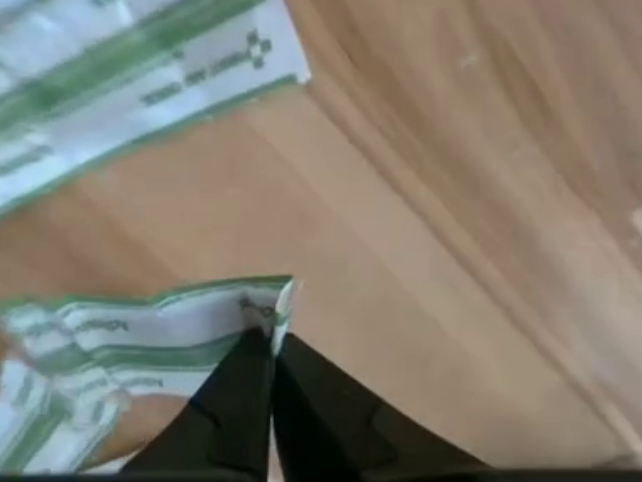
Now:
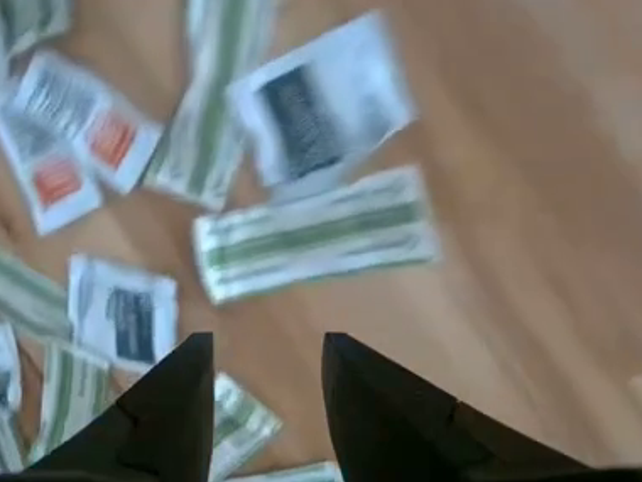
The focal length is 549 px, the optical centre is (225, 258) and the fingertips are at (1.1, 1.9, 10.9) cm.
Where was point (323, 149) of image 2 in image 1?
out of view
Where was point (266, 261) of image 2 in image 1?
[12, 147]
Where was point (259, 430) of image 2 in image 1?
[97, 415]
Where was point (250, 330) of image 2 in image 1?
[30, 264]
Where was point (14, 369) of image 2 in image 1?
out of view
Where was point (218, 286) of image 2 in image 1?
out of view
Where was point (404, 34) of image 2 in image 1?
out of view
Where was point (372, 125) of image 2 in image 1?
out of view
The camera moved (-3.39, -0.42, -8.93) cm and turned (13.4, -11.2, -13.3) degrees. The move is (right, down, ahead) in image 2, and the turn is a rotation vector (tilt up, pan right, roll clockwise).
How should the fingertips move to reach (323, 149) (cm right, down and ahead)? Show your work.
Same point in image 1: out of view, so can't triangulate
Depth: about 19.4 cm
Right of the camera = (x - centre x) * depth / focal length = (323 - 225) * 19.4 / 549 = 3.5 cm
Down from the camera = (y - centre y) * depth / focal length = (149 - 258) * 19.4 / 549 = -3.9 cm
Offset = (right, down, depth) - fingertips = (3.5, -3.9, 19.4) - (1.1, 1.9, 10.9) = (2.4, -5.8, 8.5) cm
Between the fingers? no
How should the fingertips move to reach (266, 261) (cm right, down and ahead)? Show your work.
Same point in image 1: (12, 147)
Lens distortion: small
Without the rotation = (12, 147) rotated by (-13.4, 11.2, 13.3) degrees = (146, 248)
Disparity in x = 146 - 266 = -120 px
Pixels from centre = 146 - 225 = -79 px
Depth = (focal length * move right - pixels from centre * move ahead) / disparity = (549 * (-3.39) - (-79) * (-8.93)) / (-120) = (-1861.11 - 705.47) / (-120) = -2566.58 / (-120) = 21.4 cm
Right of the camera = (x - centre x) * depth / focal length = (266 - 225) * 21.4 / 549 = 1.6 cm
Down from the camera = (y - centre y) * depth / focal length = (261 - 258) * 21.4 / 549 = 0.1 cm
Offset = (right, down, depth) - fingertips = (1.6, 0.1, 21.4) - (1.1, 1.9, 10.9) = (0.5, -1.8, 10.5) cm
Between the fingers? no
